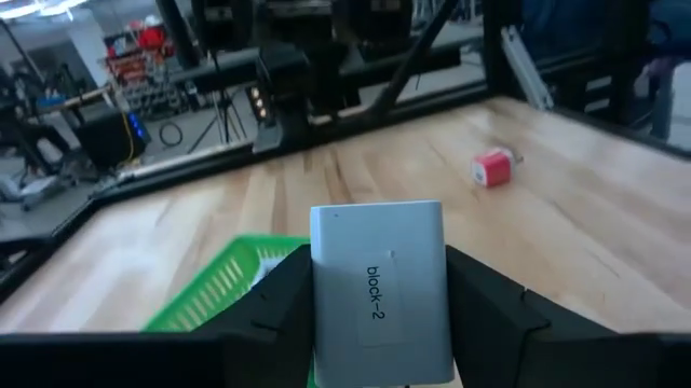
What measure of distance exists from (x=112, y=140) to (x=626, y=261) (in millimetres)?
4314

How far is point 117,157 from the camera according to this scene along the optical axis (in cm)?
365.9

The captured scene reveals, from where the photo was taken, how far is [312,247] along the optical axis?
9.0 cm

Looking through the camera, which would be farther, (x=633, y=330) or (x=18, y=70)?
(x=18, y=70)

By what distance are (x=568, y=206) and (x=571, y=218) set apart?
18 mm

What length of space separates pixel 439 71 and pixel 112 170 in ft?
12.83

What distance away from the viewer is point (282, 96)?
56.3 cm

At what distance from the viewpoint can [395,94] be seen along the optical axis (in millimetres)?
578

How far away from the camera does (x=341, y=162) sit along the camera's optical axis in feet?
1.67

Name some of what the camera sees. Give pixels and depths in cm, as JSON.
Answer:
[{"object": "white block", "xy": [377, 286], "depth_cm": 8.6}]

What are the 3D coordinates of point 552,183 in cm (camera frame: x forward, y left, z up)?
(33.9, -19.9, 1.3)

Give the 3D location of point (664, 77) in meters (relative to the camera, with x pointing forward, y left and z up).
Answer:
(1.006, -0.918, 0.350)

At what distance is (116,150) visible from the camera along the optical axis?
3.64 metres

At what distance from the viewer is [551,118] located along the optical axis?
472 mm

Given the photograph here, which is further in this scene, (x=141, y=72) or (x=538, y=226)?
(x=141, y=72)

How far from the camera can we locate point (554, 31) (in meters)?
1.09

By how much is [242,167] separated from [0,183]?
4197 millimetres

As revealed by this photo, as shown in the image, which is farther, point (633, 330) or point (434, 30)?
point (434, 30)
